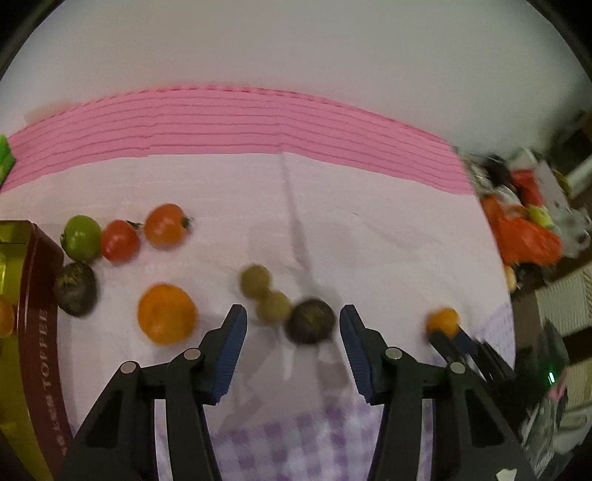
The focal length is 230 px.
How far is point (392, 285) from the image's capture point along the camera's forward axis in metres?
0.213

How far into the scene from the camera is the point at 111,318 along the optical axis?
12.1 centimetres

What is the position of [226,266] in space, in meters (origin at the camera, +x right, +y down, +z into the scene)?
(-0.051, 0.011, 0.167)

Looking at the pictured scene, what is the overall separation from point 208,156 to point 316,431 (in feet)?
0.867

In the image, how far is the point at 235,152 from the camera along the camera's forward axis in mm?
213

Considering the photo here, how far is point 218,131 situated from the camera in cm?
21.8

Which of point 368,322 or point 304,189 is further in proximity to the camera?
point 304,189

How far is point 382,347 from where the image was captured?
76 mm

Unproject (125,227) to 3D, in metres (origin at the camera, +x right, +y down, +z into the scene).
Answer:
(-0.121, -0.018, 0.130)

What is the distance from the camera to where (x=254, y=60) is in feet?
0.747

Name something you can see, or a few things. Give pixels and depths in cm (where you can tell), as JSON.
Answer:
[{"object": "dark round fruit", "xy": [310, 321], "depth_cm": 15.0}, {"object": "red tomato", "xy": [120, 239], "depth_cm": 12.6}, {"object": "green tomato", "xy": [81, 237]}, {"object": "orange tomato", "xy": [165, 226], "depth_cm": 14.0}, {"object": "orange fruit", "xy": [167, 313], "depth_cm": 11.4}]

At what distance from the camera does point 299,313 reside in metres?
0.152

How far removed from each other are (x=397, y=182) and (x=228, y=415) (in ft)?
1.084

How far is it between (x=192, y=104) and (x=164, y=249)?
198 mm

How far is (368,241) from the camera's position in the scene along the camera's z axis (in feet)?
0.738

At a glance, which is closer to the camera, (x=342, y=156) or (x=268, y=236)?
(x=268, y=236)

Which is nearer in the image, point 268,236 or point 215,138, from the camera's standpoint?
point 268,236

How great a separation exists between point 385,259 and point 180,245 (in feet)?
0.634
